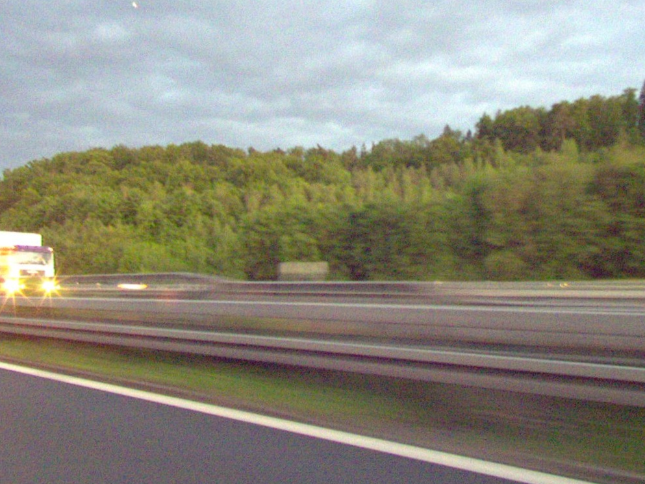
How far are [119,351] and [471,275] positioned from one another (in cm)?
6779

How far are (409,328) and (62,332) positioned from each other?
26.0 ft

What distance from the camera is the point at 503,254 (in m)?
73.6

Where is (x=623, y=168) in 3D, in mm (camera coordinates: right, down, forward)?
(36482, -8605, 76994)

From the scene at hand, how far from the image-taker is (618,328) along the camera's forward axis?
527 centimetres

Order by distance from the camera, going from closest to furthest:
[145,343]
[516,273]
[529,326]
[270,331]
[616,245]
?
1. [529,326]
2. [270,331]
3. [145,343]
4. [616,245]
5. [516,273]

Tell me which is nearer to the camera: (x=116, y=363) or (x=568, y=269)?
(x=116, y=363)

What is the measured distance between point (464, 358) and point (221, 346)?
3927 mm

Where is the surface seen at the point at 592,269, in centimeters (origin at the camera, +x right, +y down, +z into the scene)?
(3198, 313, 7511)

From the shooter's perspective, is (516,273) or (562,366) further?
(516,273)

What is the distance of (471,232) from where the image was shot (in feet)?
258

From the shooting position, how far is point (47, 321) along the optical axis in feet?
46.0

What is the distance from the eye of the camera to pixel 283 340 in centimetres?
790

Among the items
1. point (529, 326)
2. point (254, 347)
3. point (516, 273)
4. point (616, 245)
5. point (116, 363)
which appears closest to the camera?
point (529, 326)

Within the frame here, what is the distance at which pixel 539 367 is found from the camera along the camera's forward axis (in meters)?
5.53

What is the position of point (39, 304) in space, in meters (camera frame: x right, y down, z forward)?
(-5.71, 1.24, 13.39)

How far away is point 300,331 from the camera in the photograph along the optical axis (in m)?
9.00

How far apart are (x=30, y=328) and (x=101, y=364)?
10.9 ft

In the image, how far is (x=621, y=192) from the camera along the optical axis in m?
72.7

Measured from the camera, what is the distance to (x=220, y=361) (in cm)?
1050

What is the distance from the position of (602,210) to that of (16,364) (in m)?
67.9

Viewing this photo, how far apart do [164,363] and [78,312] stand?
3.90 meters

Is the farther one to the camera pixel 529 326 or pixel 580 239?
pixel 580 239
